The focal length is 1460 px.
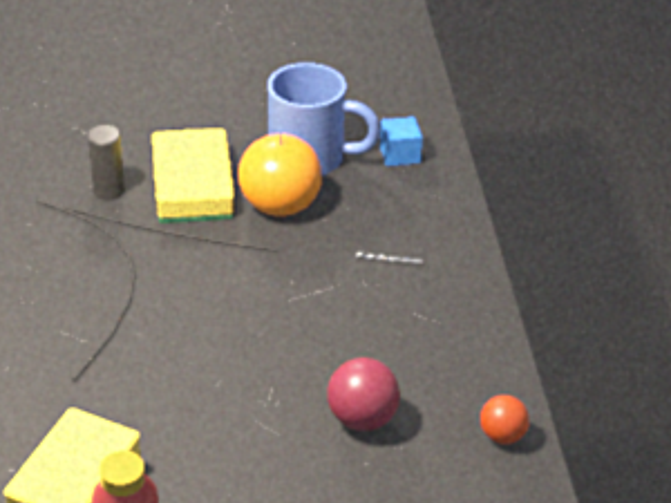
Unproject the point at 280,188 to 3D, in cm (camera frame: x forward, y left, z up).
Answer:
(130.4, 4.9, 5.6)

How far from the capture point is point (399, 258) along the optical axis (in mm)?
1302

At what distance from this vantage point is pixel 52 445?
1074mm

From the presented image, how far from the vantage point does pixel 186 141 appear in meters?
1.386

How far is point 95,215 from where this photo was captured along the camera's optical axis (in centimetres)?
133.7

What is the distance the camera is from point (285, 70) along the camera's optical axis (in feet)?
4.558

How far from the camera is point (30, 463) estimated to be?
1060 mm

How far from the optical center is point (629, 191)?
8.290 ft

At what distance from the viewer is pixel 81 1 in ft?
5.350

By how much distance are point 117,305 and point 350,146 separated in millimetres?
288

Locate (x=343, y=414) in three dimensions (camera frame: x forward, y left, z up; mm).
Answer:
(1119, -6, -126)
